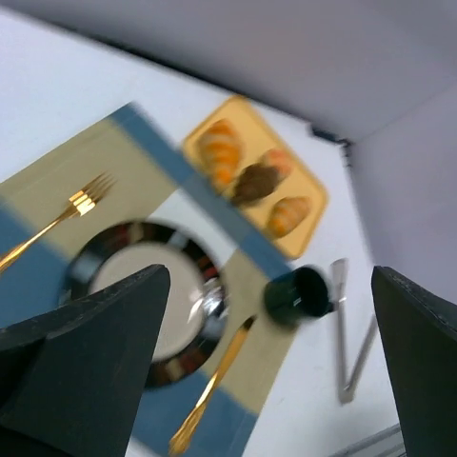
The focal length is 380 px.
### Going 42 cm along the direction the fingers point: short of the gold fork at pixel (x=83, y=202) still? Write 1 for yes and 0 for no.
0

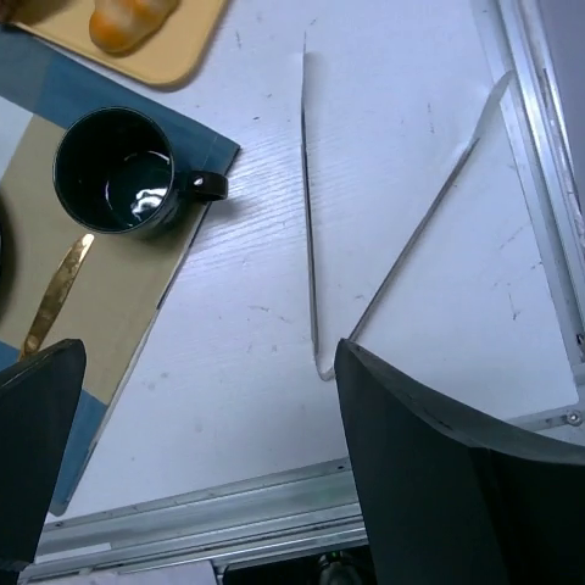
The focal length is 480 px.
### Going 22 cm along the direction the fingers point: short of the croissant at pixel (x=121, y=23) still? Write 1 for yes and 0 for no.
1

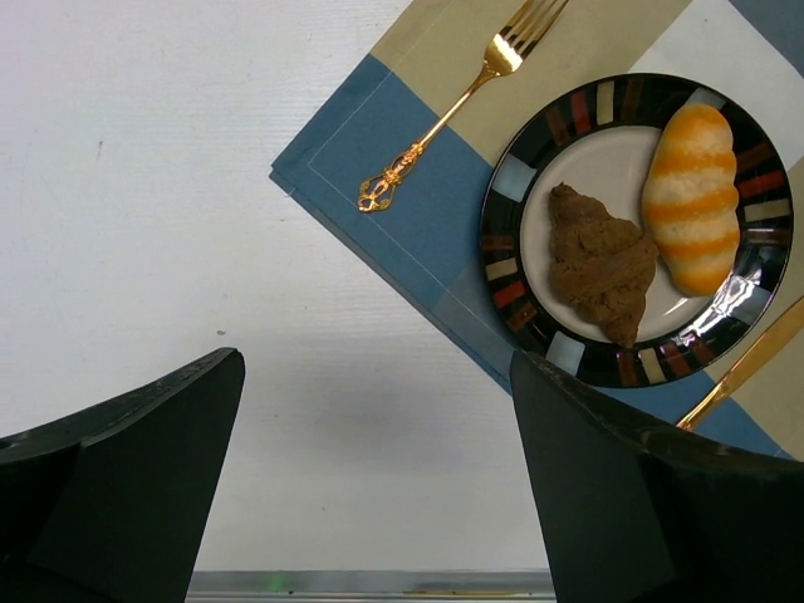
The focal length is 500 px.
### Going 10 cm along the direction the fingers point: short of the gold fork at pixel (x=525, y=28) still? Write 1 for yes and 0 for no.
1

